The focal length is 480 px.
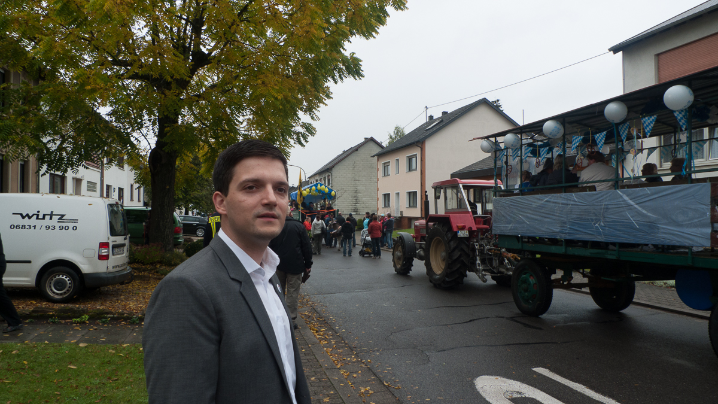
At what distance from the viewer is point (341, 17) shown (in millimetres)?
9125

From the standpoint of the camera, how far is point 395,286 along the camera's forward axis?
11414 millimetres

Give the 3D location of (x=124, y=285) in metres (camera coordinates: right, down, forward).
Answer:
(-4.87, 1.72, 9.91)

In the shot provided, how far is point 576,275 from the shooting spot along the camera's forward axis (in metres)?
13.0

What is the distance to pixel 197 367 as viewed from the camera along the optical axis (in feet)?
4.26

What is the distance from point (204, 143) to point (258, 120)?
1.20m

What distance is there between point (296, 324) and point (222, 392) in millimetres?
6081

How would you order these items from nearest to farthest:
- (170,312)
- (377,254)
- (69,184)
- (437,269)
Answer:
(170,312) → (437,269) → (377,254) → (69,184)

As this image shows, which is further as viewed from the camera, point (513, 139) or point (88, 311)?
point (513, 139)

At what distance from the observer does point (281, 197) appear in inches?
66.5

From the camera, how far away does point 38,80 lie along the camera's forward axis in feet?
28.1

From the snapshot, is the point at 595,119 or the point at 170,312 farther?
the point at 595,119

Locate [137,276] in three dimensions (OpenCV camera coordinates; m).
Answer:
(-4.88, 1.64, 10.56)

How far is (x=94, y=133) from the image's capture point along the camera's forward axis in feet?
29.0

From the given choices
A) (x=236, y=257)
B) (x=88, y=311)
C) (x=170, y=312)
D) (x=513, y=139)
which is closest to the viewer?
(x=170, y=312)

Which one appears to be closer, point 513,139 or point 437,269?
point 513,139

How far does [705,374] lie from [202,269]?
580 cm

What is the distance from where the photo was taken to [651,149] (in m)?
7.12

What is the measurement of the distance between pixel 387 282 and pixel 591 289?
4.90 m

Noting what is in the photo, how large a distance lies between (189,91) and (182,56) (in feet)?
1.97

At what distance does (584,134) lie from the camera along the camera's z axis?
25.8 feet

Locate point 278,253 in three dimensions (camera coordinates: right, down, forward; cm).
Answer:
(-115, 74, 684)

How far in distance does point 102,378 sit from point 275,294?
3.65 meters
